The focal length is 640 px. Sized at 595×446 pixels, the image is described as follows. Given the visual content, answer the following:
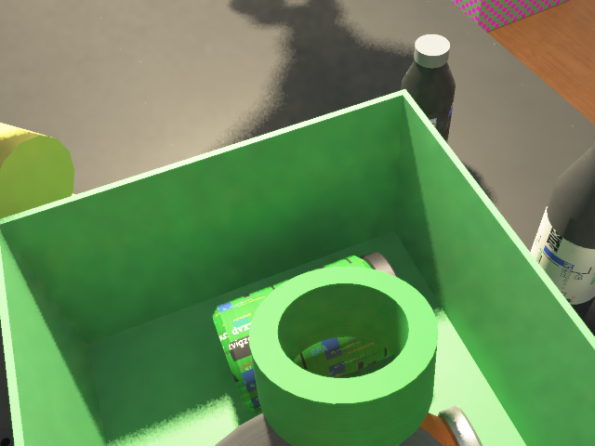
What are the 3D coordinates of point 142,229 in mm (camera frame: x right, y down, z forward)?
(-113, 5, 473)

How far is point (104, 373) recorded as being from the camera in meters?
0.53

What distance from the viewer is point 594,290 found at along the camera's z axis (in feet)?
1.58

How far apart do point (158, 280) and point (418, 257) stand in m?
0.22

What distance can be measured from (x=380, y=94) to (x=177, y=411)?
411mm

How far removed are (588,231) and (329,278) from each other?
18.1 cm

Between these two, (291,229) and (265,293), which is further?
(291,229)

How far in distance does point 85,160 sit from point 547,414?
51.8 centimetres

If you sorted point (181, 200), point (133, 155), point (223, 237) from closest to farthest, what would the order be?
1. point (181, 200)
2. point (223, 237)
3. point (133, 155)

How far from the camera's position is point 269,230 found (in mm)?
529

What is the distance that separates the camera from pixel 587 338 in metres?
0.34

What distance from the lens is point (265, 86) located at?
2.444 feet

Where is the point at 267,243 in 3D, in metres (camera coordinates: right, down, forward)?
(-0.025, 0.018, 0.541)

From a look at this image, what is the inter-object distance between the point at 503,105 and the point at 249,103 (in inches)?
11.19

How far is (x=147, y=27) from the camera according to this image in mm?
835

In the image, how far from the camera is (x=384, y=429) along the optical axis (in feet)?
1.12

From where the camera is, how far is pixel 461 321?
510 millimetres

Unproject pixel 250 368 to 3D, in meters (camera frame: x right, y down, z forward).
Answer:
(-0.033, 0.101, 0.445)

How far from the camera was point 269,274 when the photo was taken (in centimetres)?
57.6

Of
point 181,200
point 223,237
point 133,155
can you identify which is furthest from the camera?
point 133,155

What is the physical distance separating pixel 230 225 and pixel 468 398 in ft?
0.76

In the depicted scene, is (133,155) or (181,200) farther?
(133,155)
